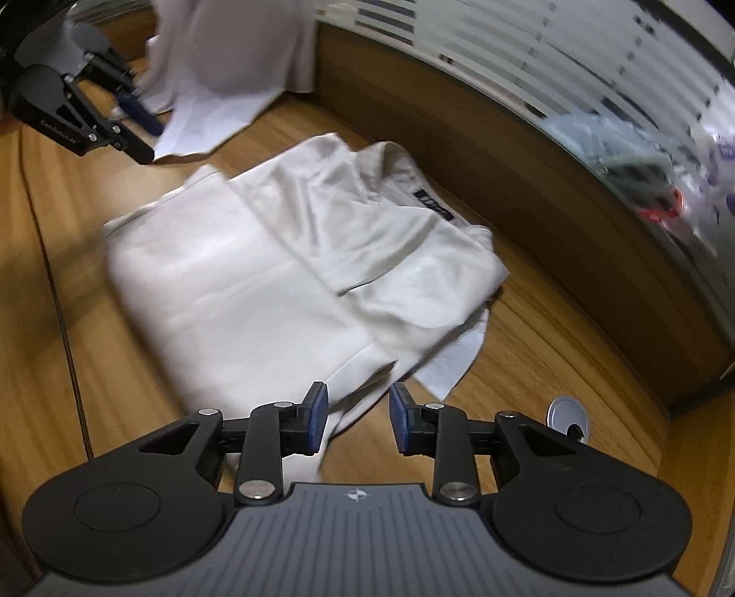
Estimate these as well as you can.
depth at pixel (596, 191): 25.0 centimeters
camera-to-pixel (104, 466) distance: 5.0 centimeters
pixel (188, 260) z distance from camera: 24.6 centimeters
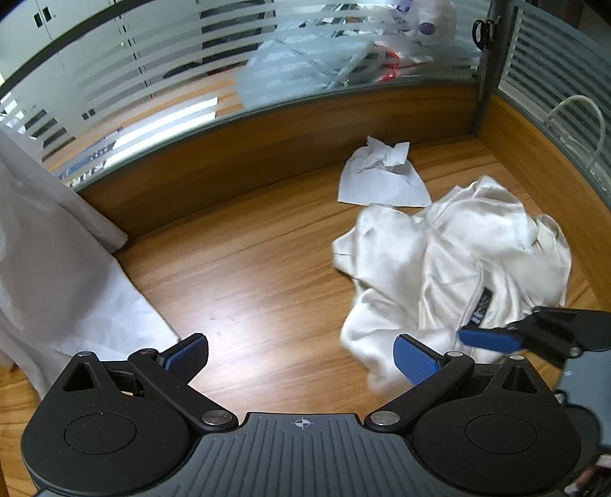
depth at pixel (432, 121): 41.0 centimeters
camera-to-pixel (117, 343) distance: 29.0 centimeters
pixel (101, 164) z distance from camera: 28.0 centimeters
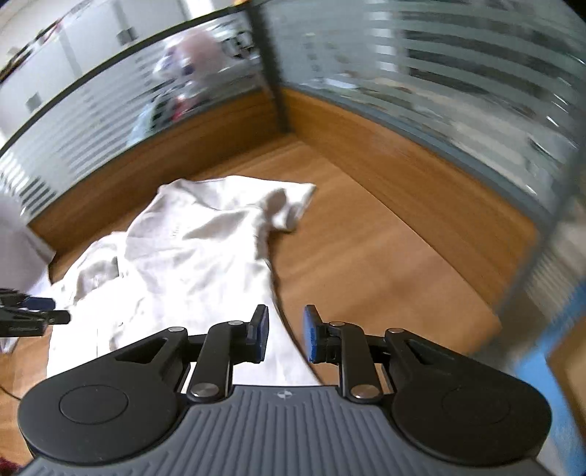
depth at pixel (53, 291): 40.9 centimeters
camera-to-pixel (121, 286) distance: 35.9 centimeters
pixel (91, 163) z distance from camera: 52.9 centimeters
